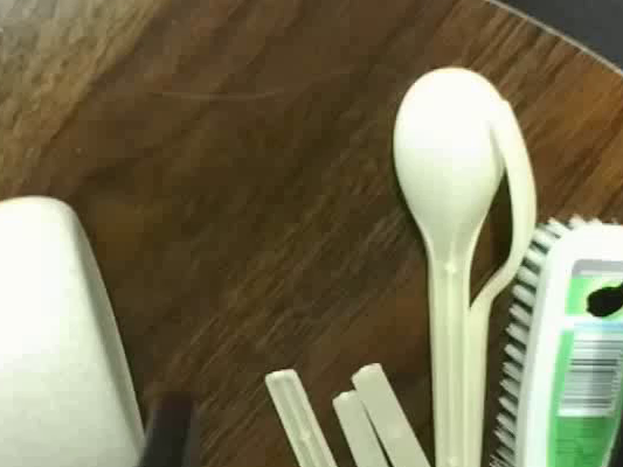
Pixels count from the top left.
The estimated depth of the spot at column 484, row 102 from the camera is 10.1 in.
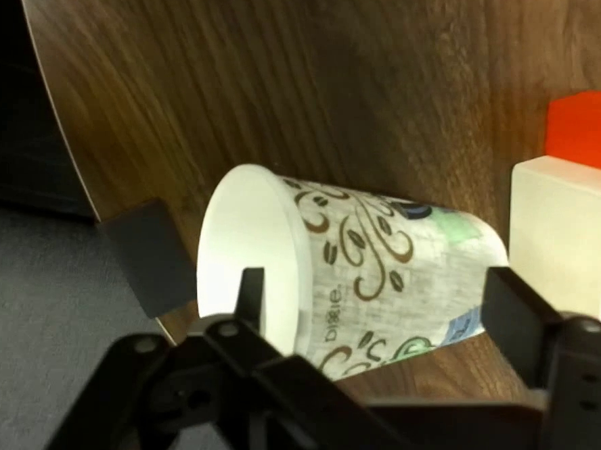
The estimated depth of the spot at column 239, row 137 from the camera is 8.2 in.
